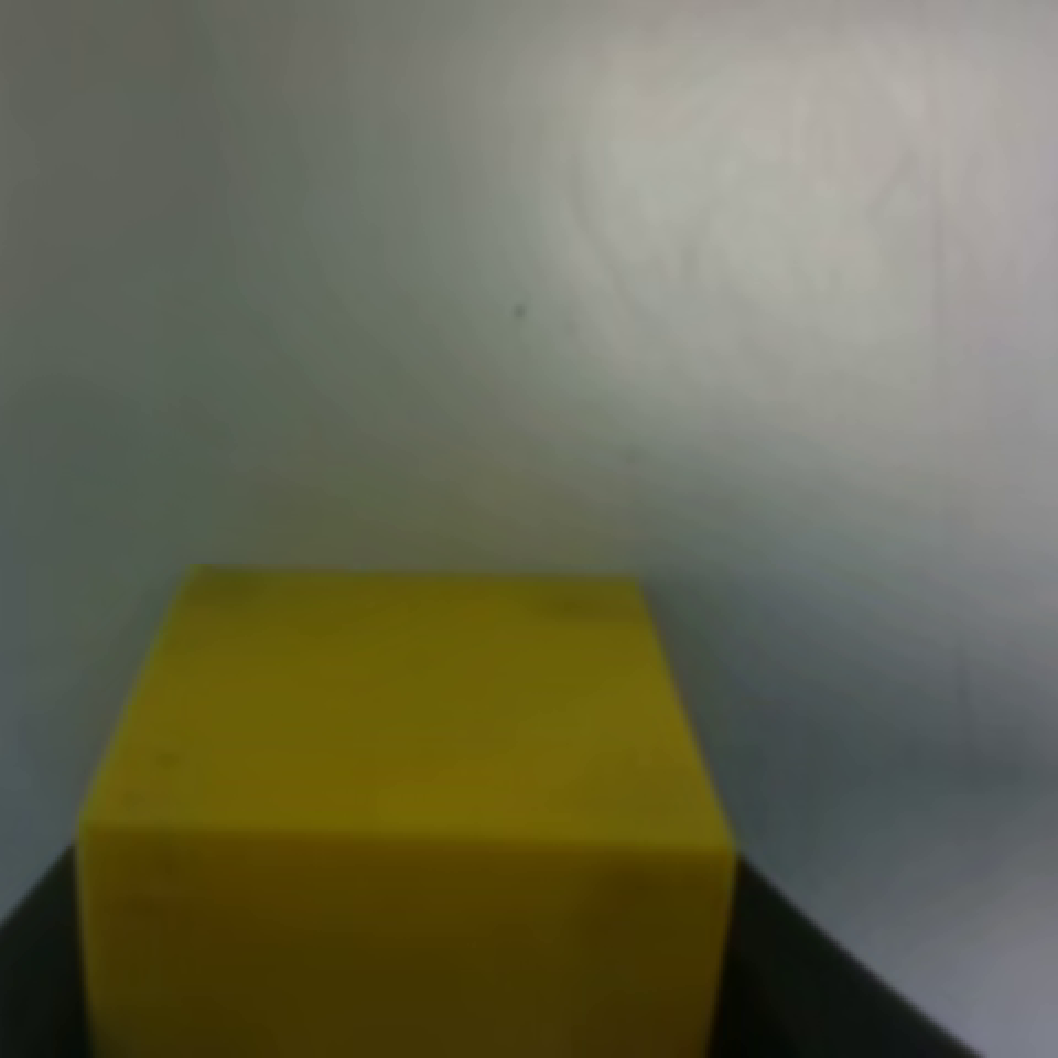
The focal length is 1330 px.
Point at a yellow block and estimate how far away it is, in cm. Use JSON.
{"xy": [404, 814], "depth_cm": 9.4}
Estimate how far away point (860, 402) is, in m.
0.123
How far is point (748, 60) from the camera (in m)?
0.113
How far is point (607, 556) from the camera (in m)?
0.128
